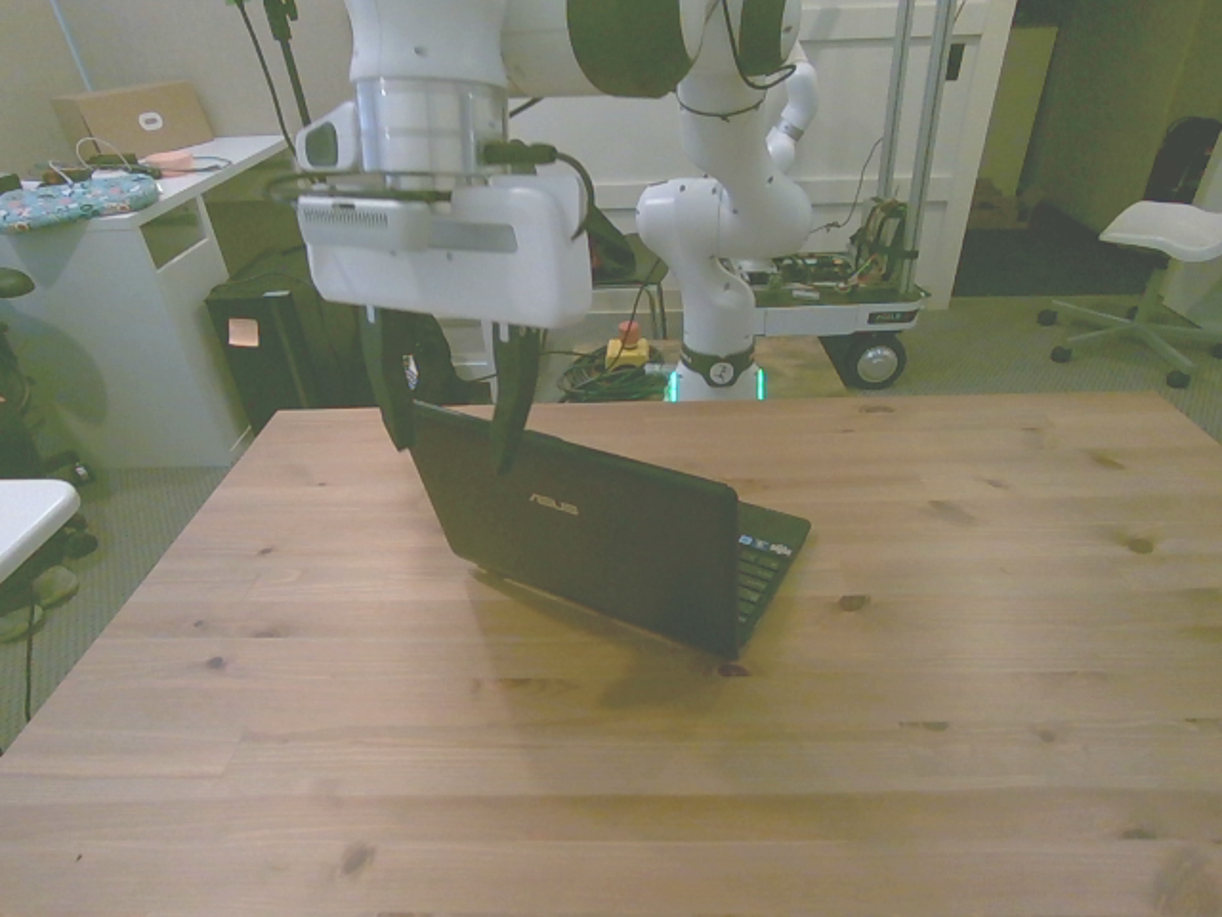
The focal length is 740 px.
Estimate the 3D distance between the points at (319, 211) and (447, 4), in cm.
15.2
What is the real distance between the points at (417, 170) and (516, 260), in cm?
6.9
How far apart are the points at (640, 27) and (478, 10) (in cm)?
8.8
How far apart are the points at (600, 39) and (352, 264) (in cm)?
19.8
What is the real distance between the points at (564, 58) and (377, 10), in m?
0.11
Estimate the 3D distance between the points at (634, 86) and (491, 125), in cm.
9.2
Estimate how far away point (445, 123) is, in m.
0.39
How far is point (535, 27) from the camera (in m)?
0.42
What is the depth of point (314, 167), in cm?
43.6
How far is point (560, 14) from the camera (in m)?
0.41
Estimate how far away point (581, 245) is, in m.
0.40
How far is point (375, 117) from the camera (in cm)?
38.8
